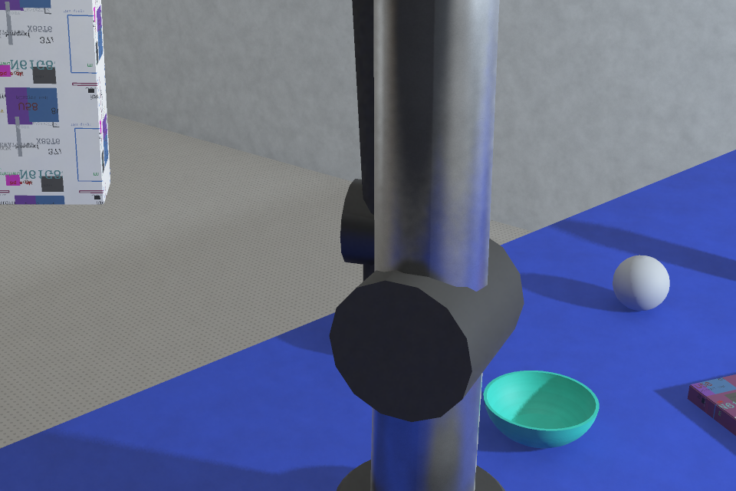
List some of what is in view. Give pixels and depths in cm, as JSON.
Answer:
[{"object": "bowl", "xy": [540, 407], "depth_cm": 101.3}]

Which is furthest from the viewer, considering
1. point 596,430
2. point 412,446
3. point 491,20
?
point 596,430

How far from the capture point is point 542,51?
11.576 ft

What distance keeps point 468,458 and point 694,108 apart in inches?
106.66

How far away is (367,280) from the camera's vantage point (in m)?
0.727

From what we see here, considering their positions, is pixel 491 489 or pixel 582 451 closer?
pixel 491 489

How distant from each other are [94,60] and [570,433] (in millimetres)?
524

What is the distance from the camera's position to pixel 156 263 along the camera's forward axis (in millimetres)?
3457

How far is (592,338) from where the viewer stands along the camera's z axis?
116.2 centimetres

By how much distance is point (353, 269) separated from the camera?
343.8cm

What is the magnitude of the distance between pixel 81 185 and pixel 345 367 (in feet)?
1.094

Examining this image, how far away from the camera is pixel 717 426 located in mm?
1001

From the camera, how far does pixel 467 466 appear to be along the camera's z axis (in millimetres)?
791

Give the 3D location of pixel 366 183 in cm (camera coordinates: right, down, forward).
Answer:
(-0.2, -6.2, 104.8)

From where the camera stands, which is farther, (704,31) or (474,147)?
(704,31)

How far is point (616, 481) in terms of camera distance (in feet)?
3.011

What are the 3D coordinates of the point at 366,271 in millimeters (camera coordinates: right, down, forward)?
(-2, 28, 1103)
